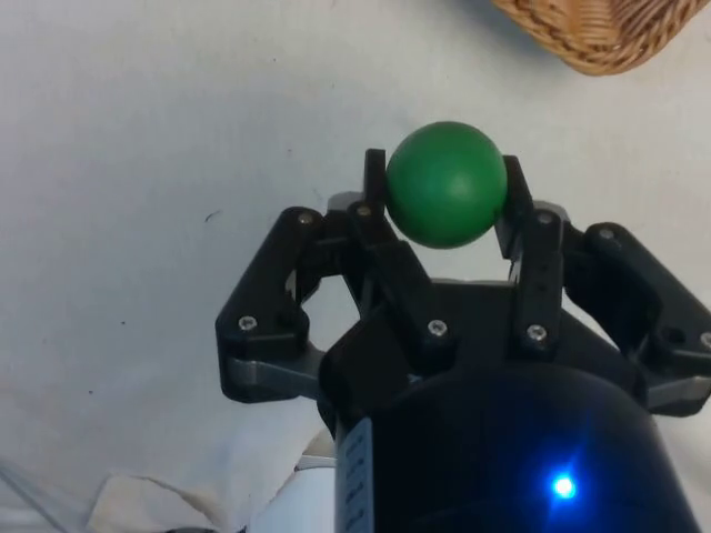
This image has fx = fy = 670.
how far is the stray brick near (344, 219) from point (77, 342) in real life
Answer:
No stray brick in this image.
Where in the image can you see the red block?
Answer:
Red block not found.
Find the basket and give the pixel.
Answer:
(596, 31)
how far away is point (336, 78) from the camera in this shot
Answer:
About 16.9 inches.
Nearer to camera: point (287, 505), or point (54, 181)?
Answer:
Point (54, 181).
